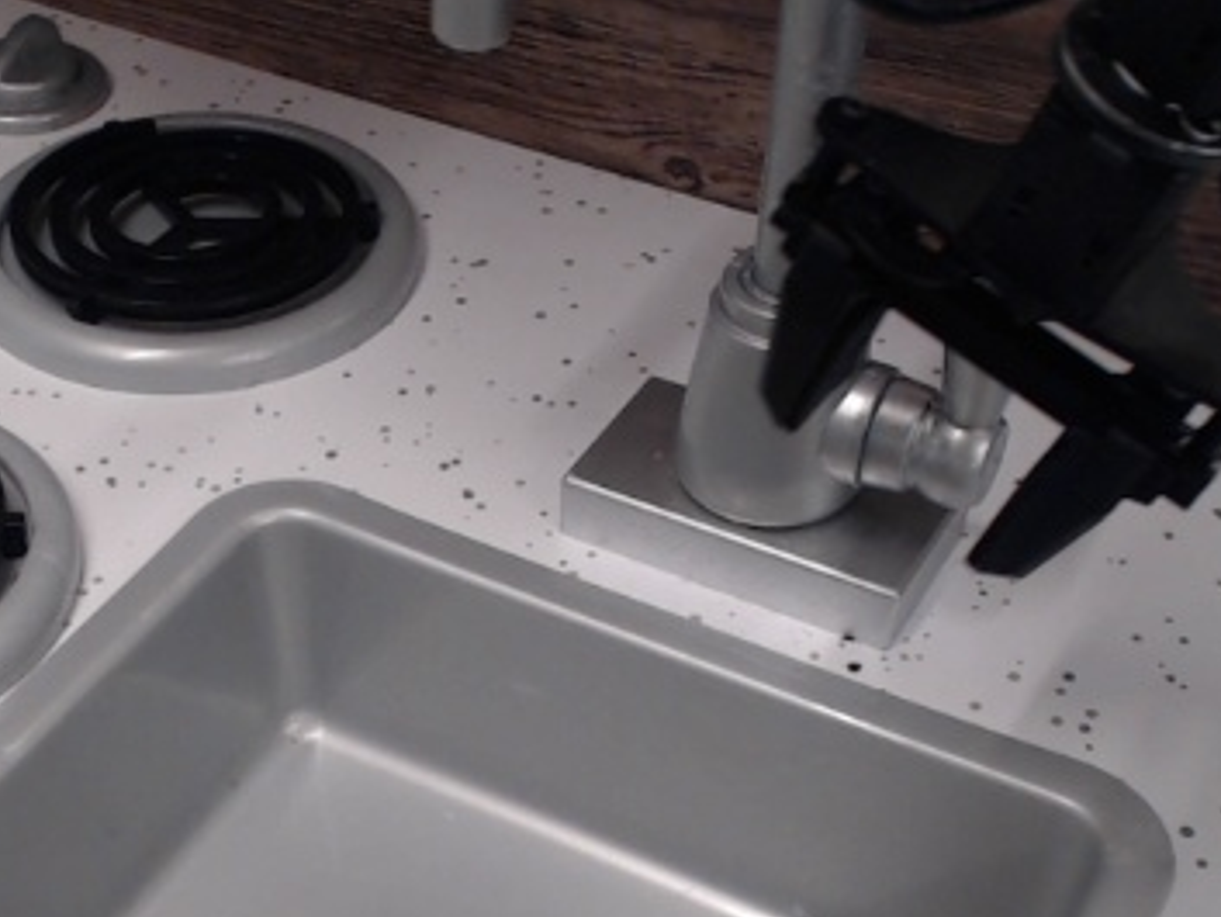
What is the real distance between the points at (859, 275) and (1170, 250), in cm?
6.0
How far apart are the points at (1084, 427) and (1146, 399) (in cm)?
1.3
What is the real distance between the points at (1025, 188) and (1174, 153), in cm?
3.3
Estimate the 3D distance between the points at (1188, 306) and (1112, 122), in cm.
5.8
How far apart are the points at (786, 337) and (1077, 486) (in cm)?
6.6
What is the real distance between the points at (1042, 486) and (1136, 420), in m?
0.023
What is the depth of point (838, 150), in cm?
41.1
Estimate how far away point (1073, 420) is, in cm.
40.7
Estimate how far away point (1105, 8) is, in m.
0.356
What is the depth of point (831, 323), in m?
0.422
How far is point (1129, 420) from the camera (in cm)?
40.0
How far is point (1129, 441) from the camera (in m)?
0.399
